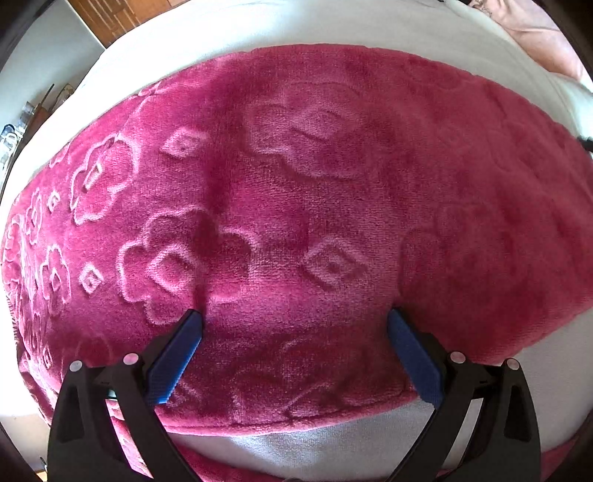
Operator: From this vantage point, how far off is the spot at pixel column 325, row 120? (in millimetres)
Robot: Roughly 117mm from the viewpoint.
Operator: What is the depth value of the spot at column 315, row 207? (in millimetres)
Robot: Close to 111mm.
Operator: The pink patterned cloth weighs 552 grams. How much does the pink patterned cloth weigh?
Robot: 552 grams
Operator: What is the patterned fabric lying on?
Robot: It is lying on a pale, whitish-grey surface that looks covered in cloth.
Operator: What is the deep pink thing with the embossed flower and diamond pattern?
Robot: A plush cloth, like a towel or blanket
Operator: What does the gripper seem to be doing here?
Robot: It seems to be handling or folding a piece of soft fabric.
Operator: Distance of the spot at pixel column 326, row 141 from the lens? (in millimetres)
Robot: Somewhere near 116mm.
